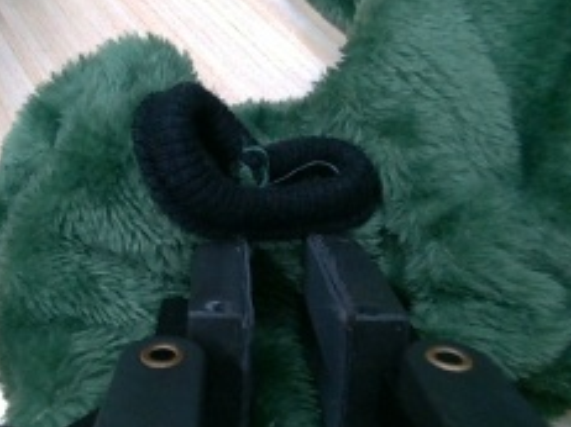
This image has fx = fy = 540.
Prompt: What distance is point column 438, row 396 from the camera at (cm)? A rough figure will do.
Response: 6 cm

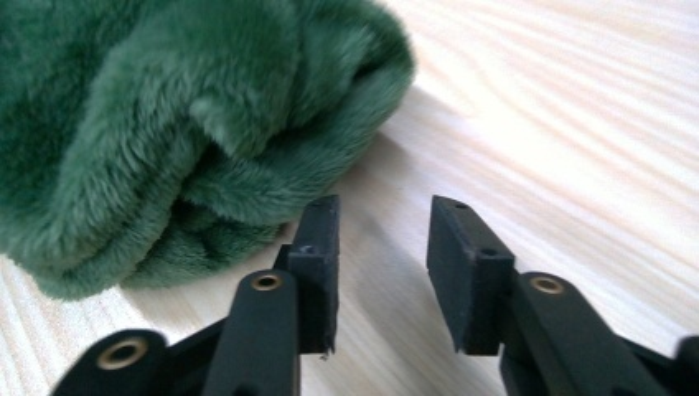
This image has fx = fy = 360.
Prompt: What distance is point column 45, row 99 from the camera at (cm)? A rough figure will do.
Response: 9 cm

